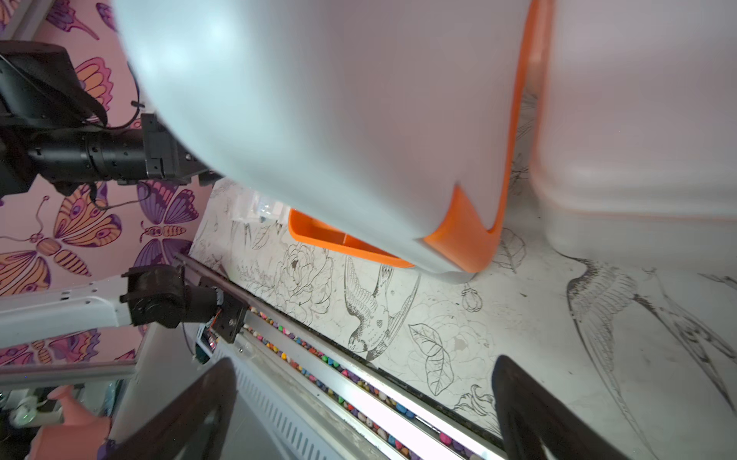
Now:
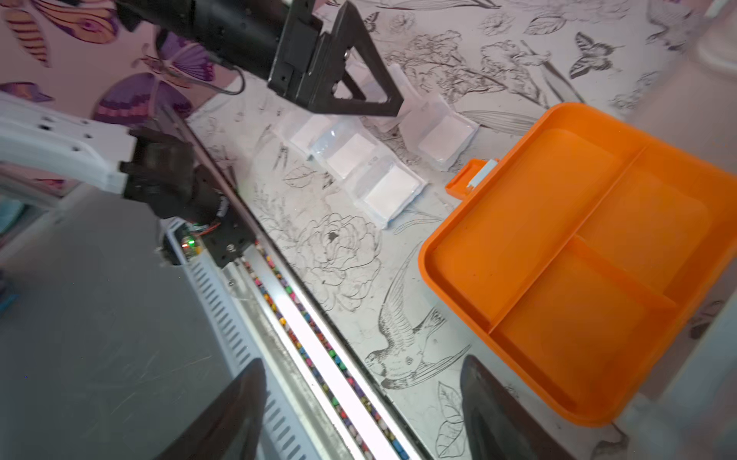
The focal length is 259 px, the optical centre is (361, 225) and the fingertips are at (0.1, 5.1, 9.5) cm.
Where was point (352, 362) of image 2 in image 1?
[341, 355]
